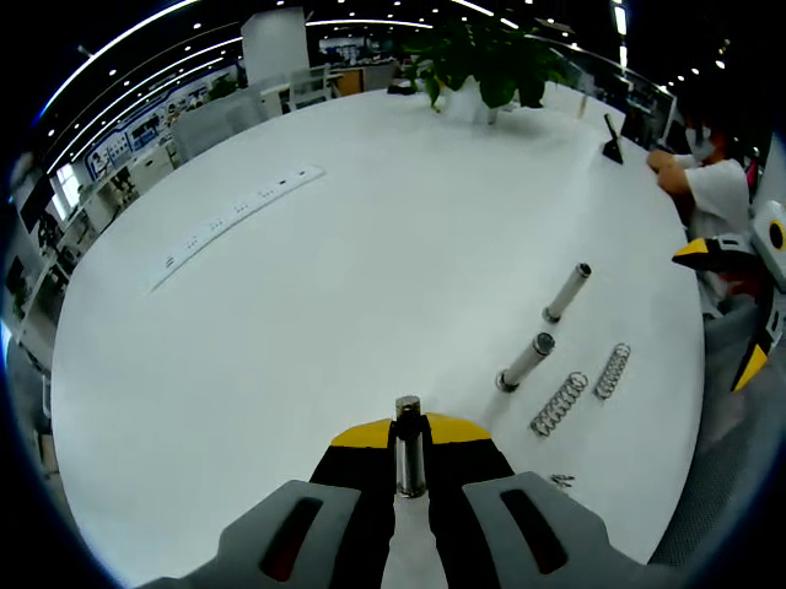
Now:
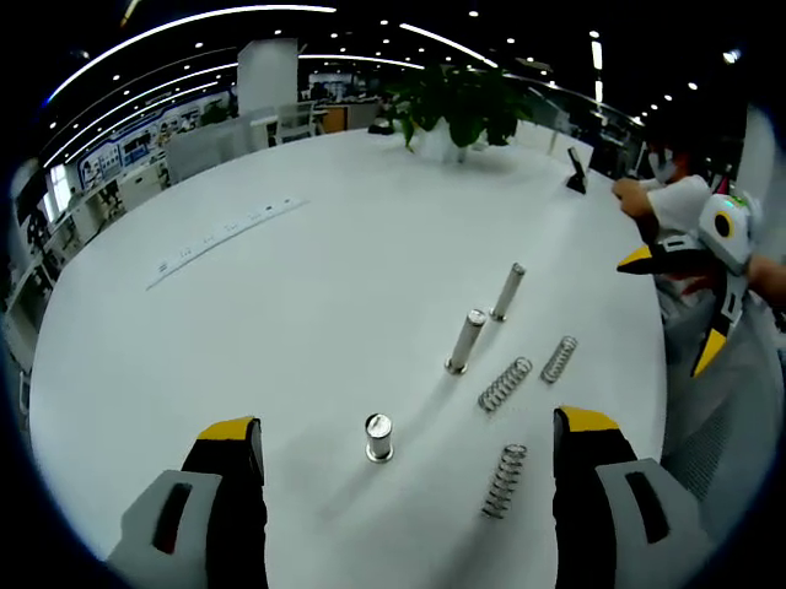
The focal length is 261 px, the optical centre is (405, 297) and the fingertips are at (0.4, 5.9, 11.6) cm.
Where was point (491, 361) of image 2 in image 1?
[544, 374]
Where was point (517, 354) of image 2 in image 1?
[572, 366]
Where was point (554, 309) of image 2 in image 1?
[607, 308]
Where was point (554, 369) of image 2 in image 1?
[608, 383]
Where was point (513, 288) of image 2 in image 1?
[575, 289]
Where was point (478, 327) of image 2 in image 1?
[544, 355]
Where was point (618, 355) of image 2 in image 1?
[665, 363]
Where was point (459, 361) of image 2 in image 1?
[514, 379]
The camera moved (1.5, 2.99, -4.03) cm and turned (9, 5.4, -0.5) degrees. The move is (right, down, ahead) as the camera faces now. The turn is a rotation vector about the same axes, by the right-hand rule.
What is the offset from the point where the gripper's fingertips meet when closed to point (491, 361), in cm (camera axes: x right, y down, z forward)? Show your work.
In image 1: (544, 374)
Lens distortion: too large to triangulate
Depth ~ 20.3 cm
Right of the camera ~ 7.2 cm
Down from the camera ~ 5.3 cm
From the fingertips = (right, down, depth) - fingertips = (7.2, 5.3, 20.3) - (0.4, 5.9, 11.6) = (6.8, -0.6, 8.7) cm
Between the fingers? no
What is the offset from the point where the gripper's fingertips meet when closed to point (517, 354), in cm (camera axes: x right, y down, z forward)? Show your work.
In image 1: (572, 366)
Lens distortion: too large to triangulate
Depth ~ 20.9 cm
Right of the camera ~ 9.8 cm
Down from the camera ~ 4.9 cm
From the fingertips = (right, down, depth) - fingertips = (9.8, 4.9, 20.9) - (0.4, 5.9, 11.6) = (9.4, -1.0, 9.3) cm
Between the fingers? no
